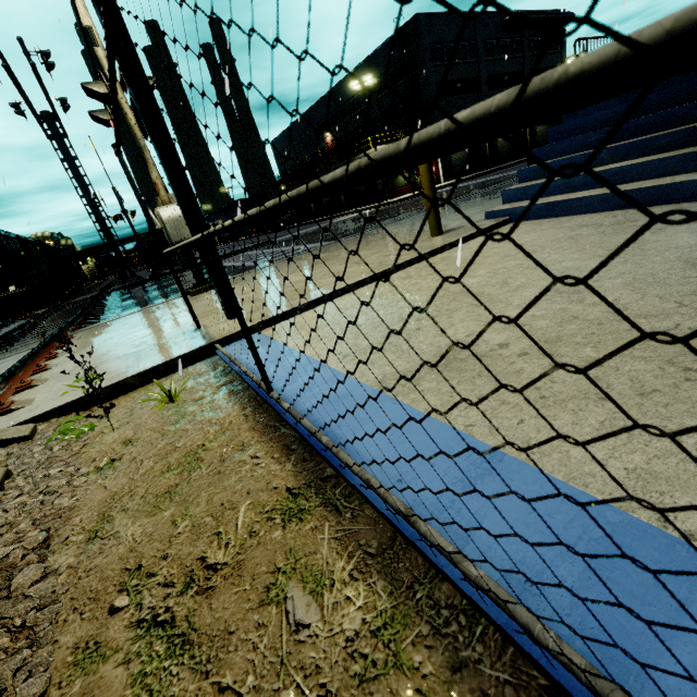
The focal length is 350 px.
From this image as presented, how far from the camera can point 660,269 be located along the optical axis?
246 centimetres

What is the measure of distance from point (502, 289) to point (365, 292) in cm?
162

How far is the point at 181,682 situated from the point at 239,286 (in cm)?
641

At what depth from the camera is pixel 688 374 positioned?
145 centimetres

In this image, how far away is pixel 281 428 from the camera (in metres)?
2.00

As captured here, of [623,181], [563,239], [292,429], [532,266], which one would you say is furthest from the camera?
[623,181]

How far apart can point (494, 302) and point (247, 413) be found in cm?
203

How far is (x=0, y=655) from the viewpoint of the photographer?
3.78 feet

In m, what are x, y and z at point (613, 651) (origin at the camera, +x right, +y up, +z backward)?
(0.57, -0.65, -0.75)

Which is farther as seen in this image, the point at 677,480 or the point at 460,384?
the point at 460,384

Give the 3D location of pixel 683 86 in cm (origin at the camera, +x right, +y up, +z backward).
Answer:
(471, 368, -490)

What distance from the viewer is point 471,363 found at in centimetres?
200

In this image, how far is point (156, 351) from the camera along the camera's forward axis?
12.6 feet

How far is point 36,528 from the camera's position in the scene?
174 centimetres

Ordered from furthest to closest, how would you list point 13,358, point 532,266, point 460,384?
point 13,358
point 532,266
point 460,384

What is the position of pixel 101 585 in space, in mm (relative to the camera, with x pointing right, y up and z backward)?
(-941, -903, -1329)

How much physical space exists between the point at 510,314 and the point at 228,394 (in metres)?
2.14

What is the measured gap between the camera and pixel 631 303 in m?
2.13

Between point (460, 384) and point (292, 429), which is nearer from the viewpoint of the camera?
point (460, 384)

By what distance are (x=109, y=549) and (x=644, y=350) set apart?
2593 millimetres

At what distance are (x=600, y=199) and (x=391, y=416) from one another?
4768 mm

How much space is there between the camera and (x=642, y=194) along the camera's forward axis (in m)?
4.20

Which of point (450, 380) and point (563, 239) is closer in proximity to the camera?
point (450, 380)
